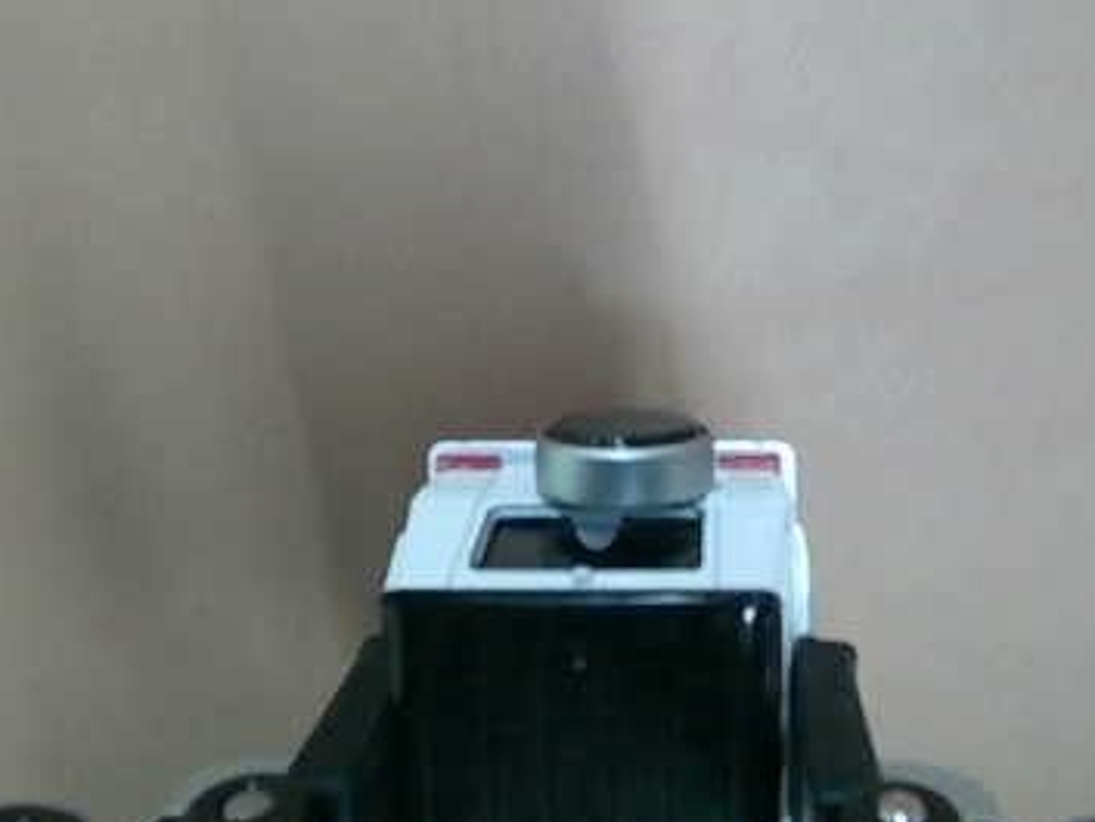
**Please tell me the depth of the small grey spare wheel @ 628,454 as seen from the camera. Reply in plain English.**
About 14.4 cm from the camera.

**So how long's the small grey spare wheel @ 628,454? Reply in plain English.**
2.2 cm.

